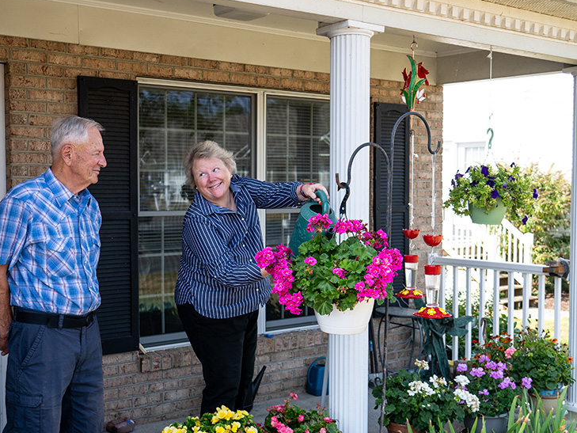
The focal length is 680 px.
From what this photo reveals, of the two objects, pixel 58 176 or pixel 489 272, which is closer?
pixel 58 176

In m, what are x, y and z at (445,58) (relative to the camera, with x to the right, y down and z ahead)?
(1.34, -1.35, 5.74)

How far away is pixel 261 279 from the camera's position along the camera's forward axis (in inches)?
121

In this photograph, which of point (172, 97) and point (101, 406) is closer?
point (101, 406)

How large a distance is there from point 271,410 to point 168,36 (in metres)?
2.46

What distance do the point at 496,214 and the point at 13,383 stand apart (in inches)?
119

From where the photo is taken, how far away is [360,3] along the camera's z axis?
3.24 meters

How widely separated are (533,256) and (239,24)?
308 inches

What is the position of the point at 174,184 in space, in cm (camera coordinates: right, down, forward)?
(-77, -22, 463)

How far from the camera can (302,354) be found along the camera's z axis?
5114 millimetres

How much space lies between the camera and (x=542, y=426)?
11.1 feet

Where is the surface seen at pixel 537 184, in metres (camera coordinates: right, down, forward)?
(4.13, -0.54, 11.06)

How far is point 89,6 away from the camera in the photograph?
412cm

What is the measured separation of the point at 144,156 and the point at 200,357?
1.66 m

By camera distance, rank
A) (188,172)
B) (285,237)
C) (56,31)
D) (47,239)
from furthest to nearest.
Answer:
1. (285,237)
2. (56,31)
3. (188,172)
4. (47,239)

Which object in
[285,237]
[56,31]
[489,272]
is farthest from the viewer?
[489,272]

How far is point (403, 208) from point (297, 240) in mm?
2791

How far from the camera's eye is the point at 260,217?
496 cm

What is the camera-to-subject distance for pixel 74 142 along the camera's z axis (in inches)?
108

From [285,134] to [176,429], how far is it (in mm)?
2667

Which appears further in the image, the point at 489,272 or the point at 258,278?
the point at 489,272

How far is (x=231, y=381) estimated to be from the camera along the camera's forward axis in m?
3.35

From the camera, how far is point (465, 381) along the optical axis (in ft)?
12.3
